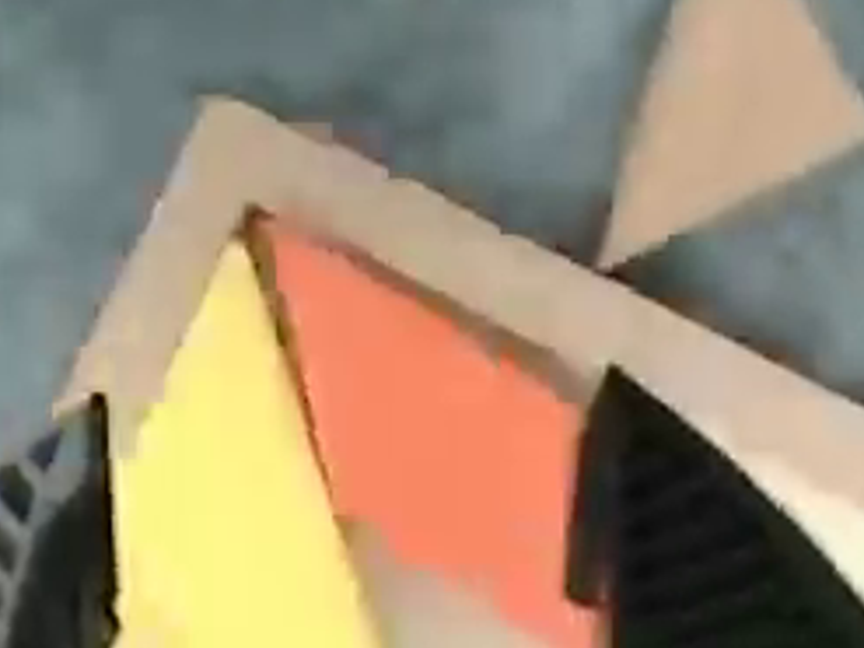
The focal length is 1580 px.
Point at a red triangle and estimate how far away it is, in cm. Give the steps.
Position in the image: (442, 443)
Edge pixels: (374, 522), (489, 346)
Apparent size = sqrt((489 - 374)^2 + (522 - 346)^2) = 210 px
Actual size ≈ 2.3 cm
Depth = focal length * actual size / apparent size = 1580 * 2.3 / 210 = 17.3 cm
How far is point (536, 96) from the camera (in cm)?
18.2
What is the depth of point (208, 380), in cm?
17.7
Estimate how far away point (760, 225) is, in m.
0.180
